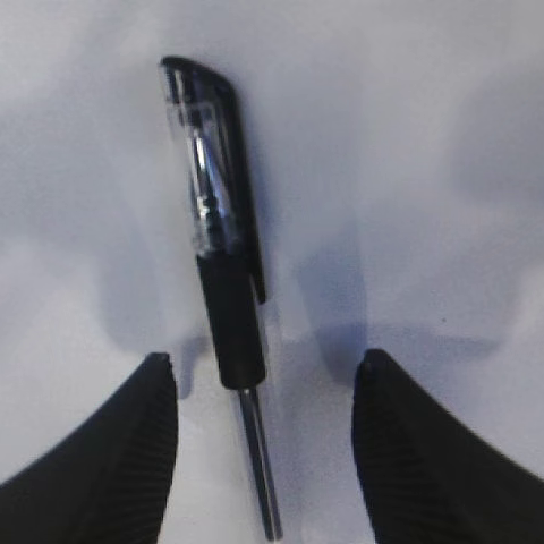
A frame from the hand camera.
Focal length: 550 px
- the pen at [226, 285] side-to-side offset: Left by 0.7 cm
